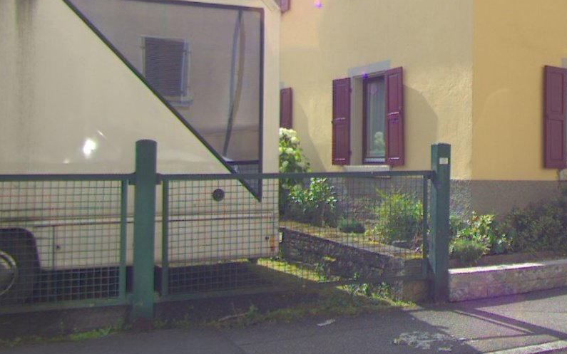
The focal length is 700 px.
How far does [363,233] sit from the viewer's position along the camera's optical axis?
8623 millimetres

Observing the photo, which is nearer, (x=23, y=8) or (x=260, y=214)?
(x=23, y=8)

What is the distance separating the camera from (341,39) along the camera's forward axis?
1129 centimetres

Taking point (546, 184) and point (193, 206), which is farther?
point (546, 184)

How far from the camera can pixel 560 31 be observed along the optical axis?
30.8 feet

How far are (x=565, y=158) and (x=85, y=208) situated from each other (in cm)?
638

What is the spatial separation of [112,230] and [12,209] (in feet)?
2.91

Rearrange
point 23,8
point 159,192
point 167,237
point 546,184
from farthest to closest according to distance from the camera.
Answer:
point 546,184 > point 167,237 > point 23,8 > point 159,192

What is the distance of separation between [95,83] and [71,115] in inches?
14.4

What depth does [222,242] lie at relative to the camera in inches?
304

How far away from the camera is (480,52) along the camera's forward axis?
867cm

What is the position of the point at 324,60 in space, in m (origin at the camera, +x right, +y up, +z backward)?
(0.70, 1.89, -11.84)

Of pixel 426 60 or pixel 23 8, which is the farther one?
pixel 426 60

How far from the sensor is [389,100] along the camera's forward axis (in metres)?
10.1

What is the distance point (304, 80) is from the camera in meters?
12.4

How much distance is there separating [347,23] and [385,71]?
1452mm

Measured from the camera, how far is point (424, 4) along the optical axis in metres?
9.39

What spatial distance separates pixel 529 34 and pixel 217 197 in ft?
15.4

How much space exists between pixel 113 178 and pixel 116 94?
79 cm

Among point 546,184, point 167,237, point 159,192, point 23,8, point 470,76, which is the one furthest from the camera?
point 546,184

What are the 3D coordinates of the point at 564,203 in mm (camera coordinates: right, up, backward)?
(3858, -366, -9199)

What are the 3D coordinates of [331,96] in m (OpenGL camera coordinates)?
(0.80, 1.27, -11.52)

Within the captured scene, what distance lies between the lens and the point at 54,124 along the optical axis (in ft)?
23.7
